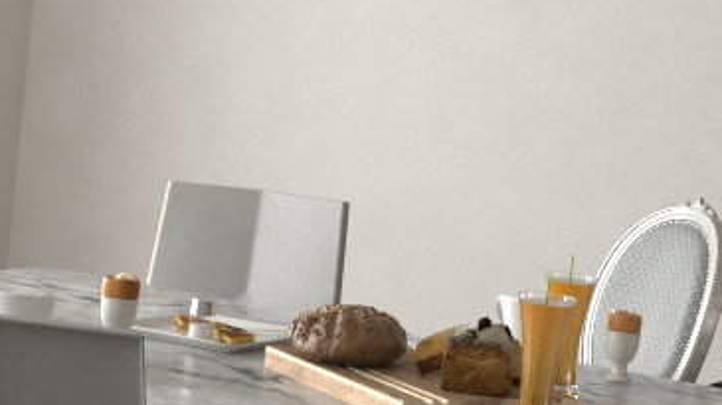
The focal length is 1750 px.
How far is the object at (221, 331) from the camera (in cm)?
253.5
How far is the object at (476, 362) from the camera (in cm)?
216.8
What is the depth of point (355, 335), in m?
2.25
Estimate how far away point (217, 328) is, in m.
2.52
